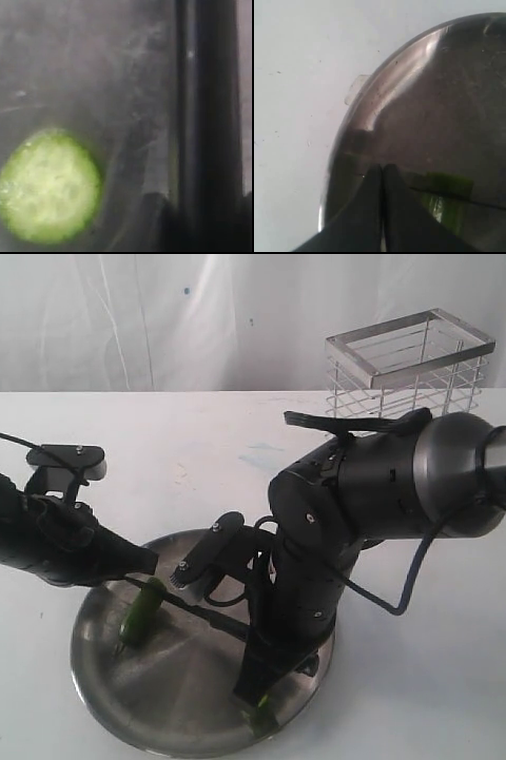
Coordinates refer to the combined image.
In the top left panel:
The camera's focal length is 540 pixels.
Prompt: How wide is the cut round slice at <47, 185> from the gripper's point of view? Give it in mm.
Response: Somewhere near 27 mm.

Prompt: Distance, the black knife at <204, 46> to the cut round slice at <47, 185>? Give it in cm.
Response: roughly 5 cm

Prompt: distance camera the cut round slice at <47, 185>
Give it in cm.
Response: I'd say 13 cm.

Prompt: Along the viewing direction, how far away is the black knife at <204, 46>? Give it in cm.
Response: It's about 11 cm away.

